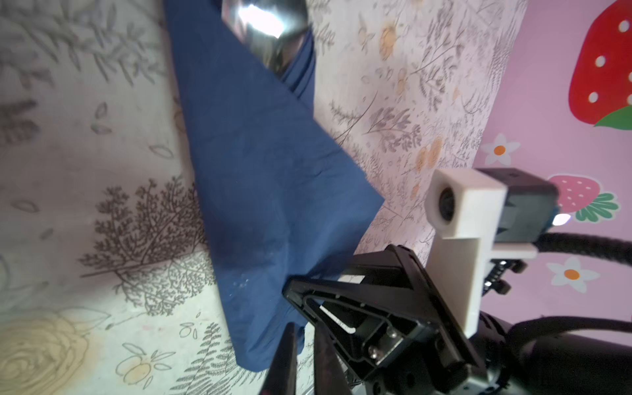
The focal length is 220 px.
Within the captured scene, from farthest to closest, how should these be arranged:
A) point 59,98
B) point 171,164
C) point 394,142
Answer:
point 394,142, point 171,164, point 59,98

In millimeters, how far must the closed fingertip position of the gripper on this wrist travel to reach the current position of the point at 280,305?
56

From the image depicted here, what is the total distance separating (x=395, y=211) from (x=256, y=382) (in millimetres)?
209

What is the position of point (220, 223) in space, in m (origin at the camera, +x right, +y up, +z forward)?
(-0.042, -0.007, 0.107)

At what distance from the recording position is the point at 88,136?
71mm

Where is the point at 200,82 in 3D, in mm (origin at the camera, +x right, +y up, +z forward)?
(-40, 44, 84)

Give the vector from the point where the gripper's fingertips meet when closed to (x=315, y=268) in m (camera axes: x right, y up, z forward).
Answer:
(0.006, 0.013, 0.050)

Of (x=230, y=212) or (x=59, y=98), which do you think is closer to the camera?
(x=59, y=98)

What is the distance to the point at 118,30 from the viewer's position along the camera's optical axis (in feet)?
0.224

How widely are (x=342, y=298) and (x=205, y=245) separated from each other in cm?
8.4

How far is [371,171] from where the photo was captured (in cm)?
19.5

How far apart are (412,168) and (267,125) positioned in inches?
8.08

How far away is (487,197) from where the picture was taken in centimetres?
10.4

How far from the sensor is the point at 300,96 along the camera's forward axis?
0.388ft

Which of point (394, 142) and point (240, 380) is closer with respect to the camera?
point (240, 380)

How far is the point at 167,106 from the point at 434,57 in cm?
23.2

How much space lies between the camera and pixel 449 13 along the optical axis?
0.200m

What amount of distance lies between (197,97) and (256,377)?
0.188m

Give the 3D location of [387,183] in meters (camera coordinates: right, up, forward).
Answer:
(0.081, 0.022, 0.222)

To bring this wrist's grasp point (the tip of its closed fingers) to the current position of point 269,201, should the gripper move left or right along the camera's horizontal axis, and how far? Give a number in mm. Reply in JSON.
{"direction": "left", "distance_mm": 19}

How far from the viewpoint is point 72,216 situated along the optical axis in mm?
74

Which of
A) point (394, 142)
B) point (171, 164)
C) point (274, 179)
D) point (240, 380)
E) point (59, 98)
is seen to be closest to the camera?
point (59, 98)

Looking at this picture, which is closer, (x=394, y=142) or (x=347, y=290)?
(x=347, y=290)

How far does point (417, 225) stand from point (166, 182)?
33.1 cm

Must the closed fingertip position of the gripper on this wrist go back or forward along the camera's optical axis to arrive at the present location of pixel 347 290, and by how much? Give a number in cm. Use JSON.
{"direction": "forward", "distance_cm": 4.0}

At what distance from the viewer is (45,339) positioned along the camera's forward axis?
80 mm

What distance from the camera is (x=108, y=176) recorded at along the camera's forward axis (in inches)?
3.04
